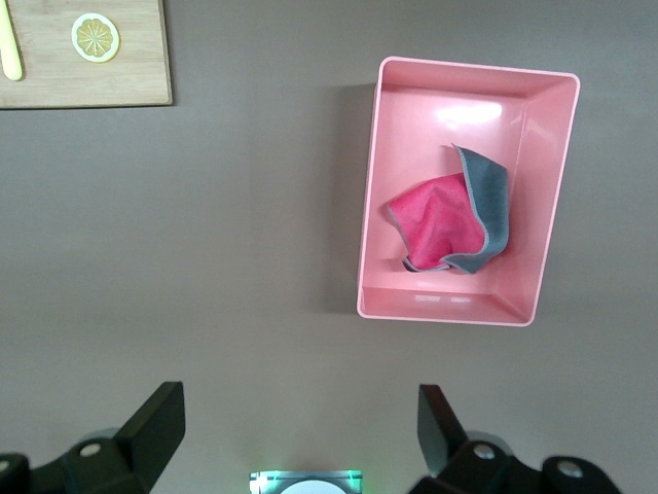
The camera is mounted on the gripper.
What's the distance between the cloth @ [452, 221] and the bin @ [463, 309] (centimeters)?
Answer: 12.7
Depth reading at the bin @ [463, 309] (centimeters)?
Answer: 57.2
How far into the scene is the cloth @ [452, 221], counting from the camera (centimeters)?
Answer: 58.2
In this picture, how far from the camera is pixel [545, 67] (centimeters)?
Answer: 55.6
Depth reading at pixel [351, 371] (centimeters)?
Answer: 65.3
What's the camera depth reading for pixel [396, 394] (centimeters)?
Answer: 66.5
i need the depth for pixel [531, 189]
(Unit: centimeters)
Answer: 55.2
